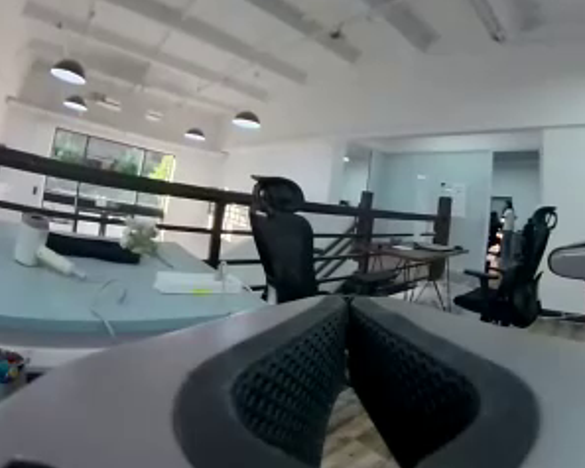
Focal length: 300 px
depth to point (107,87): 5.83 m
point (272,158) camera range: 6.52 m
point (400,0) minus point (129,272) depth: 1.80 m
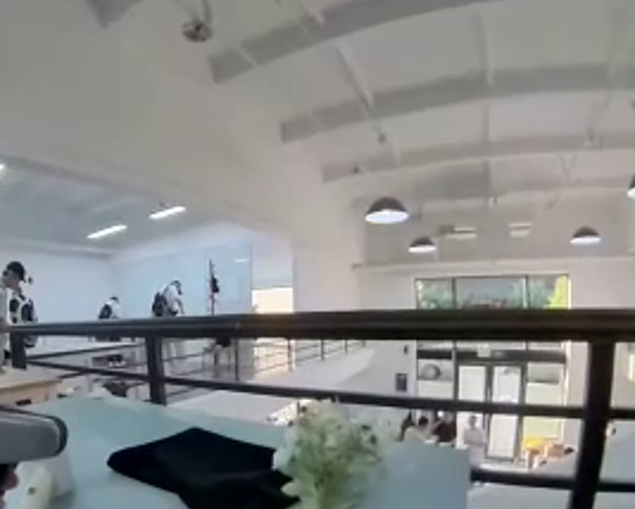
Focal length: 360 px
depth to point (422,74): 4.26 m
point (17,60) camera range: 2.07 m
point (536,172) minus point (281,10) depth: 2.47 m
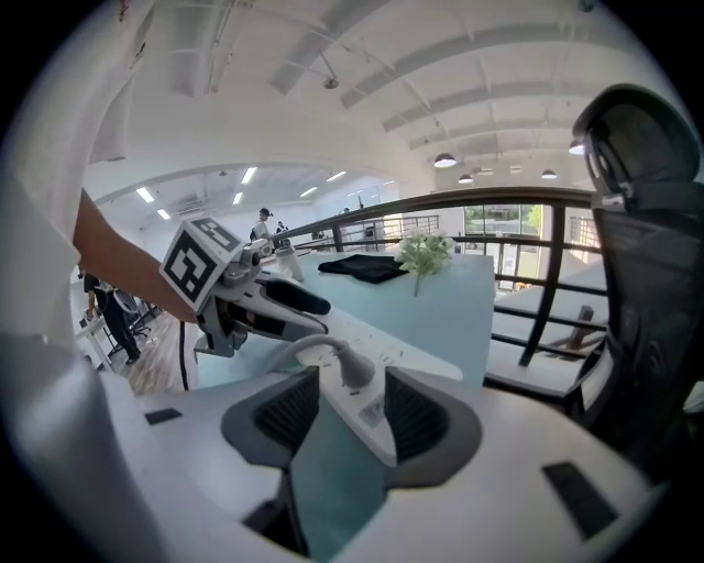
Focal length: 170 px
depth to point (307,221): 6.29 m
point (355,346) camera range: 0.17 m
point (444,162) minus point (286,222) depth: -2.97 m
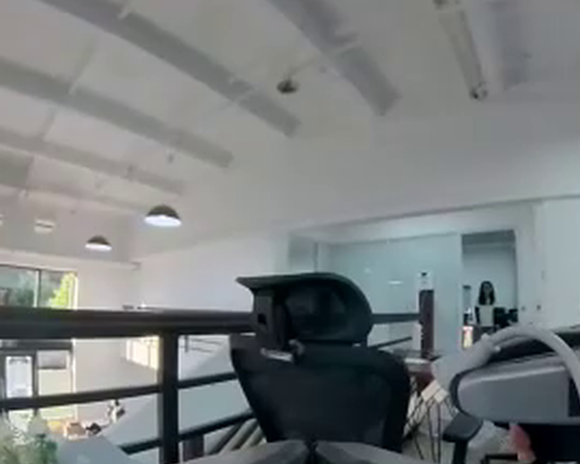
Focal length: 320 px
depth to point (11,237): 5.07 m
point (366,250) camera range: 5.65 m
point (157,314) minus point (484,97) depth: -2.35 m
